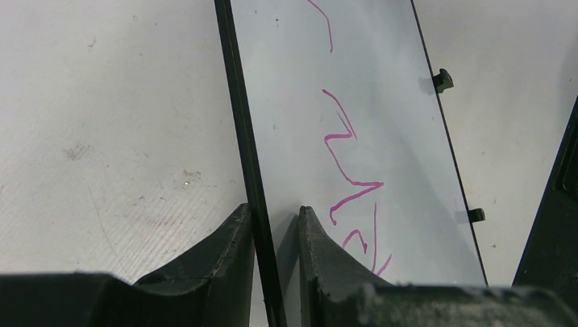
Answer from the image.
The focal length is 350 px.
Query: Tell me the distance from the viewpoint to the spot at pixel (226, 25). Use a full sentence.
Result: Looking through the camera, the spot at pixel (226, 25) is about 15.2 cm away.
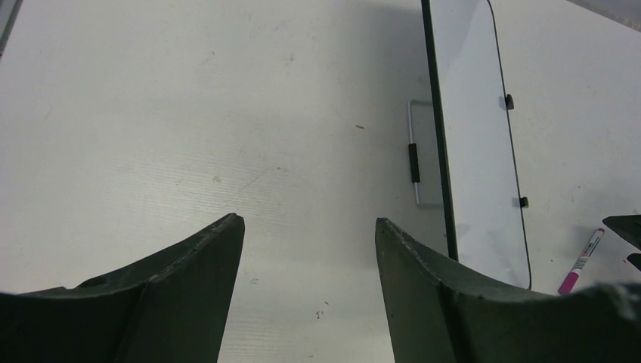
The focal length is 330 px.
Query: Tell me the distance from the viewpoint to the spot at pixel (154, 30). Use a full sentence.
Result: Looking through the camera, the spot at pixel (154, 30) is about 37.4 cm away.
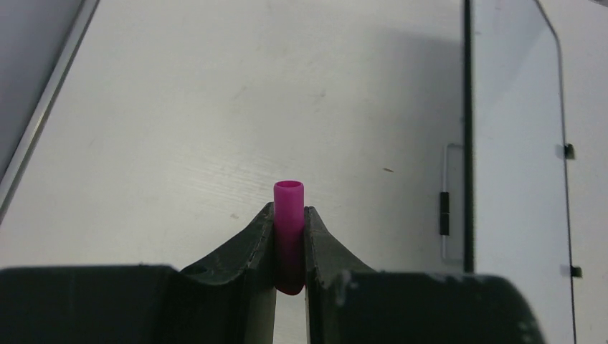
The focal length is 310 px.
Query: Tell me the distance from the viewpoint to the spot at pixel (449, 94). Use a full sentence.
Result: Looking through the camera, the spot at pixel (449, 94) is about 41.7 cm away.
